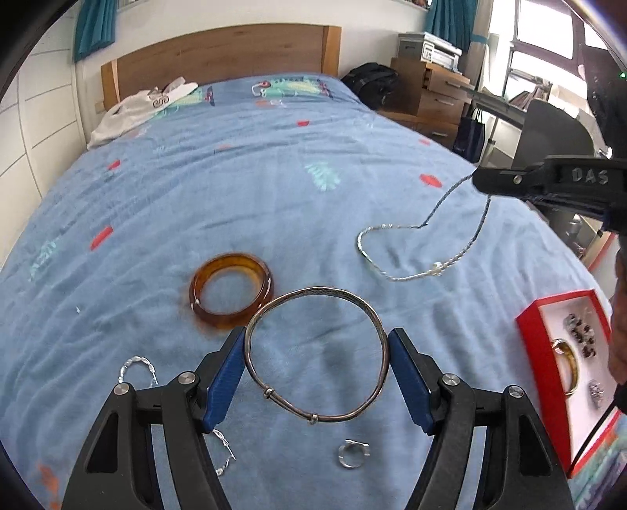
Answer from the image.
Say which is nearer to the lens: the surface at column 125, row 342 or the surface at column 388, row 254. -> The surface at column 125, row 342.
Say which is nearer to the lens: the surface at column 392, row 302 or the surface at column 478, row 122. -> The surface at column 392, row 302.
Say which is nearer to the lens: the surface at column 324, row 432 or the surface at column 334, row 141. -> The surface at column 324, row 432.
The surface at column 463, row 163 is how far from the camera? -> 519 mm.
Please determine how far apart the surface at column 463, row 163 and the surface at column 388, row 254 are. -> 495 mm.
